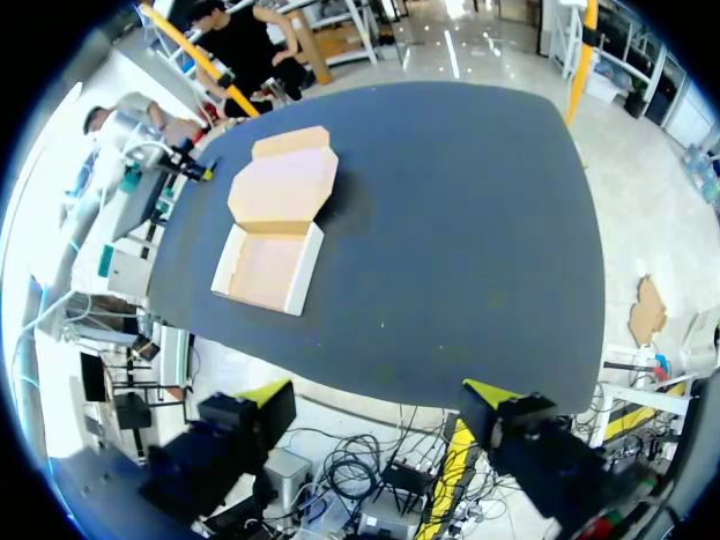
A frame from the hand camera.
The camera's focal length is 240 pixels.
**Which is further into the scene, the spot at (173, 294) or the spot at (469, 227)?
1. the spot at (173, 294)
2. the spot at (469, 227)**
1.

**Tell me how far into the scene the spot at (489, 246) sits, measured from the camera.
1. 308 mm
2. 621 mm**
1.

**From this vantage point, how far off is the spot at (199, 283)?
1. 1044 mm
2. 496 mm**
2.

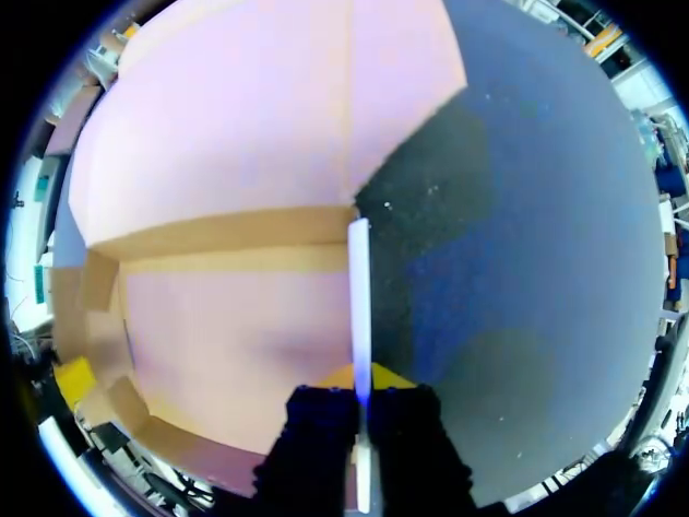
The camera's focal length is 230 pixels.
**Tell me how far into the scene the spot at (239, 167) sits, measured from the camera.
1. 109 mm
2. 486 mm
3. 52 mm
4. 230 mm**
1.

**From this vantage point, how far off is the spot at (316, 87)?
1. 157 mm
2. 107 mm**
2.

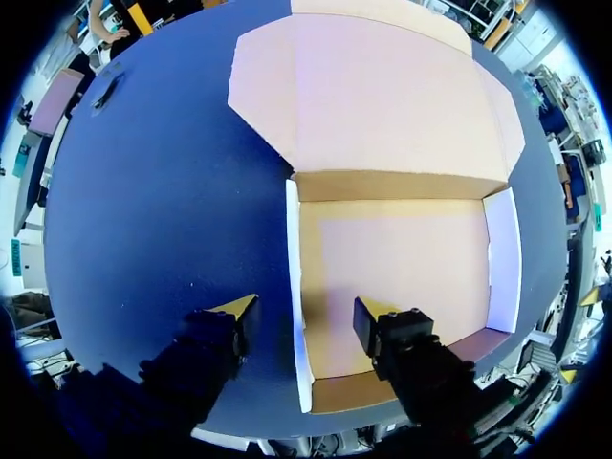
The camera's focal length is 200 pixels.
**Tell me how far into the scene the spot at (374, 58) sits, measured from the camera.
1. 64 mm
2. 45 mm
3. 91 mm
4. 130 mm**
3.

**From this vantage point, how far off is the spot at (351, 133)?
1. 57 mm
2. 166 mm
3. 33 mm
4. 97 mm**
4.

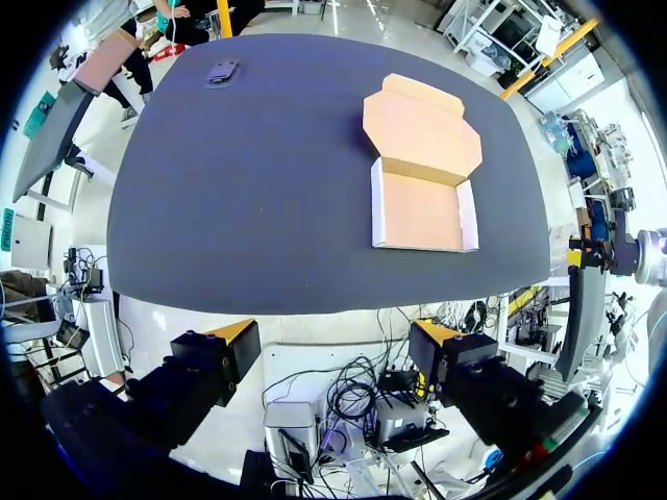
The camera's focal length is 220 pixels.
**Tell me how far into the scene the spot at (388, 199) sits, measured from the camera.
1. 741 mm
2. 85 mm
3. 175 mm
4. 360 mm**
4.

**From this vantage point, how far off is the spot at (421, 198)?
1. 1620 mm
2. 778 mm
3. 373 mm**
3.

